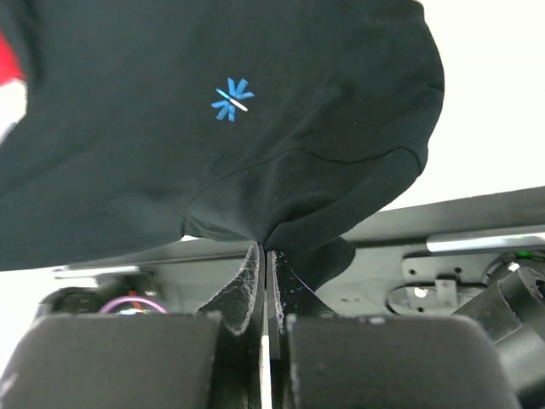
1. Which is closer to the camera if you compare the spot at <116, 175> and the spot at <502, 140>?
the spot at <502, 140>
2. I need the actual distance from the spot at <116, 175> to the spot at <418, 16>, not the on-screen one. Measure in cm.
40.1 cm
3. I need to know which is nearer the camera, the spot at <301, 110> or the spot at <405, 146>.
the spot at <405, 146>
